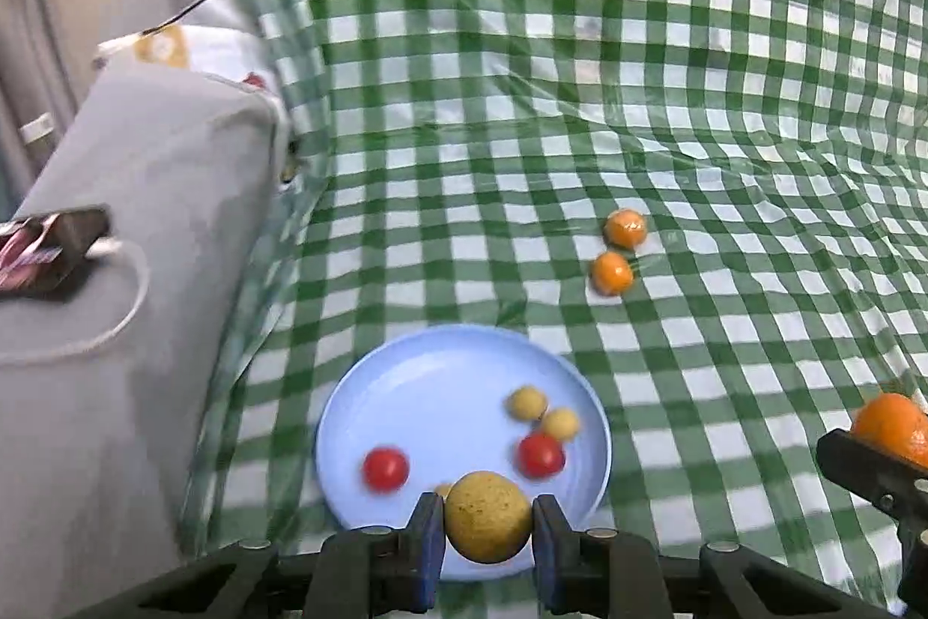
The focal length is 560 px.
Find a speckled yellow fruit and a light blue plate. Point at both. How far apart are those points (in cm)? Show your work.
Speckled yellow fruit: at (487, 512), depth ~ 13.6 cm
Light blue plate: at (429, 394), depth ~ 40.8 cm
Difference in the image plane ~ 4.8 cm
Depth difference = 40.8 - 13.6 = 27.2 cm
Total distance = sqrt(difference in the image plane**2 + depth difference**2) = sqrt(4.8**2 + 27.2**2) = 27.6 cm
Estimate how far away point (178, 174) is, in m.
0.366
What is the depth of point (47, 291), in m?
0.243
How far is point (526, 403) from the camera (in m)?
0.394
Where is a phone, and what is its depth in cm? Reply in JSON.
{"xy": [34, 255], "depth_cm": 25.6}
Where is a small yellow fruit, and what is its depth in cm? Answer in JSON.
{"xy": [525, 404], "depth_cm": 39.4}
